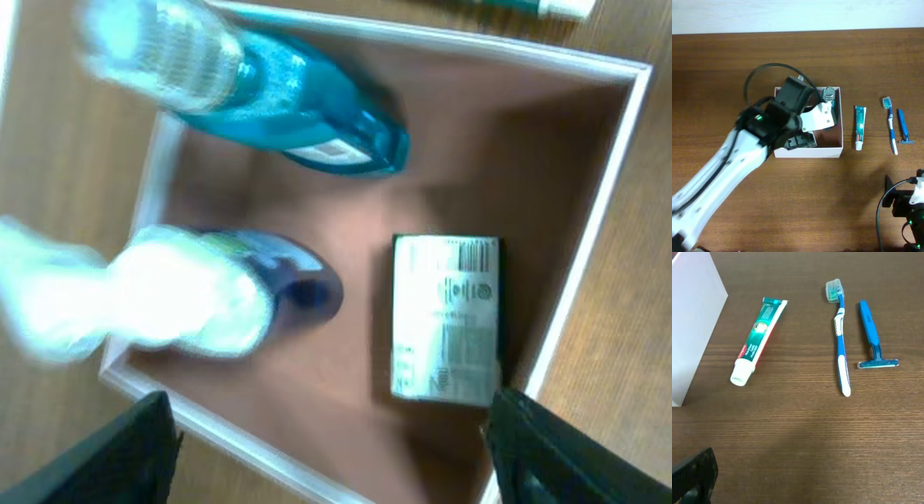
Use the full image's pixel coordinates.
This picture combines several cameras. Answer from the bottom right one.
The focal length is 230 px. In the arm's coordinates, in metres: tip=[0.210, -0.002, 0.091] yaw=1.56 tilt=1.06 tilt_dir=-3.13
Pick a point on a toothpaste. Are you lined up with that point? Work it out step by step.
Toothpaste: pixel (759, 335)
Where the gripper would land, going straight down: (830, 500)
Gap right in the picture: about -0.083 m
Gap up in the picture: about 0.169 m
Picture right, in the arm's axes = (cos(yaw), sin(yaw)) = (cos(1.56), sin(1.56)) = (0.011, 1.000)
Picture up, in the arm's axes = (-sin(yaw), cos(yaw)) = (-1.000, 0.011)
Move = gap right * picture right + gap up * picture up = -0.083 * (0.011, 1.000) + 0.169 * (-1.000, 0.011) = (-0.170, -0.081) m
Target = tip + move = (0.210, -0.002) + (-0.170, -0.081) = (0.040, -0.083) m
Length of the move = sqrt((-0.170)^2 + (-0.081)^2) = 0.188 m
Lined up (within 0.02 m)? 0.188 >= 0.02, so no
